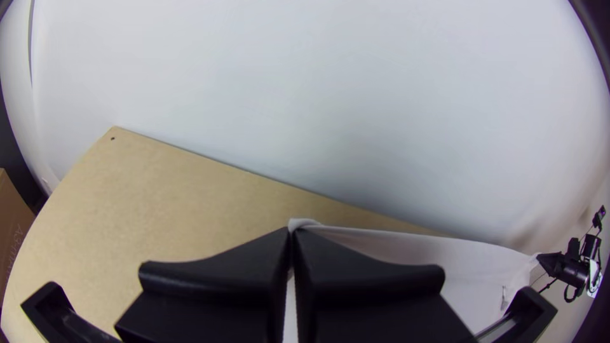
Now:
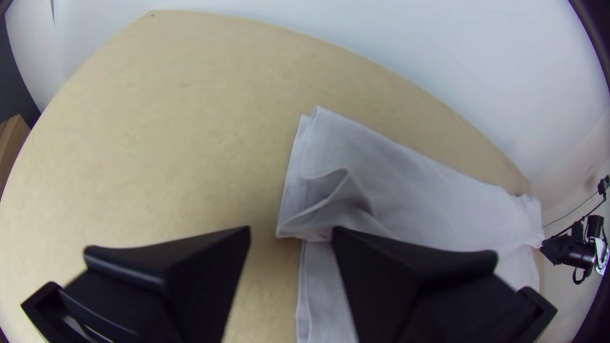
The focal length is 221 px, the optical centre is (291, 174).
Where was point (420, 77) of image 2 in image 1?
[419, 209]
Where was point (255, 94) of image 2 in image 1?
hidden
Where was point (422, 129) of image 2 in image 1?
hidden
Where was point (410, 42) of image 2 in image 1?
[413, 180]
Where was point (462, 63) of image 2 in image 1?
[467, 187]
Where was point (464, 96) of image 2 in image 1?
[463, 214]
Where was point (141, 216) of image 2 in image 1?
out of view
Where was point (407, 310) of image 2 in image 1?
on the gripper
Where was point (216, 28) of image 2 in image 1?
[184, 184]
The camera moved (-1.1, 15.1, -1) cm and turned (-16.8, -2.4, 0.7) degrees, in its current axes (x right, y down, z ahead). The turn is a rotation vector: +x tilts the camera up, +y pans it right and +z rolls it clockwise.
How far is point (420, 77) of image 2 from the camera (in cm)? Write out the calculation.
In image 1: (419, 209)
Lens distortion: too large to triangulate
Estimated depth: about 34.6 cm
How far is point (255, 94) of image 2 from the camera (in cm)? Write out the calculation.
In image 1: hidden, so can't triangulate
Estimated depth: about 20.4 cm
